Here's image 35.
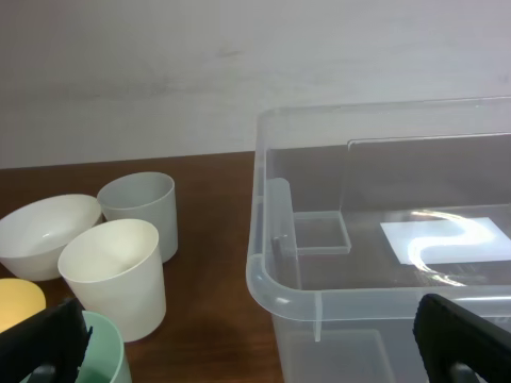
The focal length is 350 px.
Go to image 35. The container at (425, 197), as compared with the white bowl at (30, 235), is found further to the right in the image.
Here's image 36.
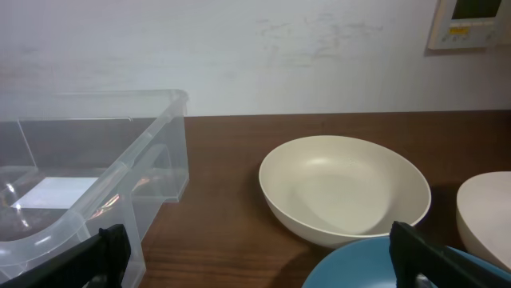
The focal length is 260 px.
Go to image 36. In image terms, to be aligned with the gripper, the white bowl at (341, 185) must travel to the left.
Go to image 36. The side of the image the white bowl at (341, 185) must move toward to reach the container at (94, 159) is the left.
